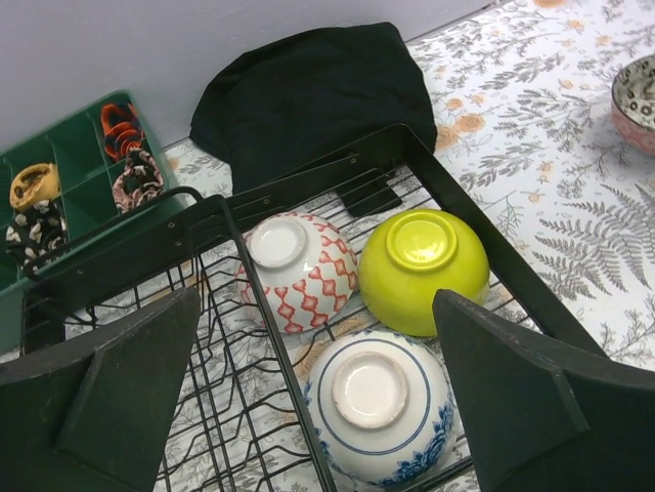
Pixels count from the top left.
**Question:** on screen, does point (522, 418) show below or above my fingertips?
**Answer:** In the picture, point (522, 418) is below the fingertips.

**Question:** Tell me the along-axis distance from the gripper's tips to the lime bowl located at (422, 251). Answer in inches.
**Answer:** About 4.3 in along the axis.

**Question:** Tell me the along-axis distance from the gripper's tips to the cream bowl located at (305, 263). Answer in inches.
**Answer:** About 4.7 in along the axis.

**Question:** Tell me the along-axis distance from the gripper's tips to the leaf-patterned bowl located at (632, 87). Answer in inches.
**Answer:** About 11.5 in along the axis.

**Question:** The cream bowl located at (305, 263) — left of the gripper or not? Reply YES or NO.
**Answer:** YES.

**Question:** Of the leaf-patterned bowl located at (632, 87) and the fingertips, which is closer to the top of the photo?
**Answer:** The leaf-patterned bowl located at (632, 87) is nearer the top of the photo than the fingertips.

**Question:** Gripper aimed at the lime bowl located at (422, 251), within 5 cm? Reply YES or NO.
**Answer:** NO.

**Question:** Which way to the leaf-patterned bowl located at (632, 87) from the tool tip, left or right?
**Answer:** Looks like right.

